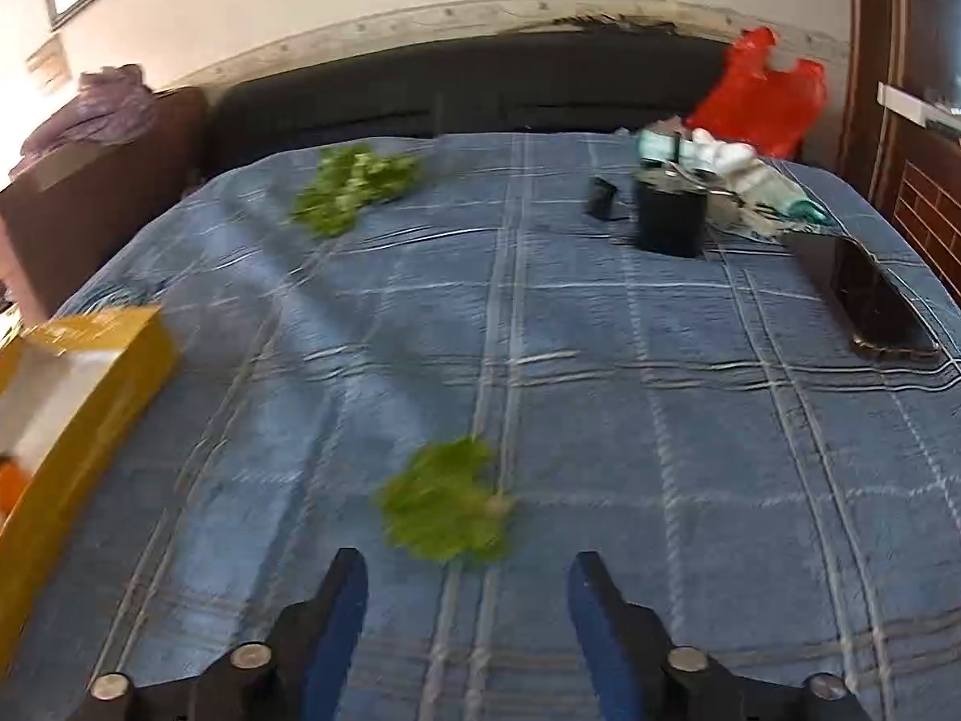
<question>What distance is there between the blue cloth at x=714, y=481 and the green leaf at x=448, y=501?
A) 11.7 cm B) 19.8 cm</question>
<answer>A</answer>
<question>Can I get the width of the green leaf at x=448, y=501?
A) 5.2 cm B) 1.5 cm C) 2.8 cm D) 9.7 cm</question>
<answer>A</answer>
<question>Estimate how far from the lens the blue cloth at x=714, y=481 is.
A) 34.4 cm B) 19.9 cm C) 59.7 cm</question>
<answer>B</answer>
